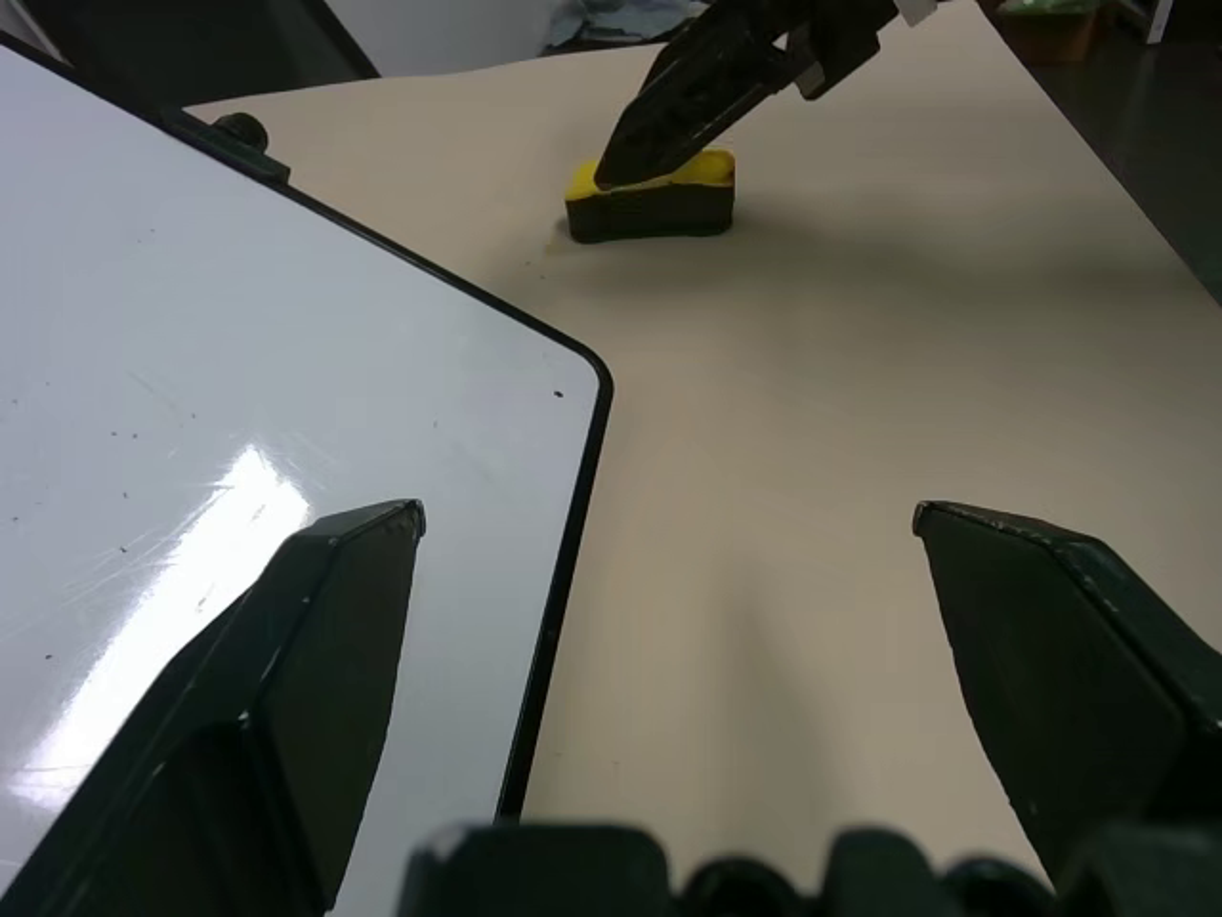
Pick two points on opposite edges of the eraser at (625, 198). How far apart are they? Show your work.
Actual size ≈ 6.8 cm
Opposite edges: (565, 202), (735, 191)
Size in pixels = √((735 − 565)² + (202 − 191)²) = 170 px
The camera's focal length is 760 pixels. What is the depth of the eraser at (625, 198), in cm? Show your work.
Depth = focal length × actual size ÷ size in pixels = 760 × 6.8 ÷ 170 = 30.4 cm
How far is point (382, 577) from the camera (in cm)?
8.6
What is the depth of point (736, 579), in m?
0.185
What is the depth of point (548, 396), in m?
0.205
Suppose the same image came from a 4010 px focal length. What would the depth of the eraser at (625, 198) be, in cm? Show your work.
Depth = focal length × actual size ÷ size in pixels = 4010 × 6.8 ÷ 170 = 160.4 cm
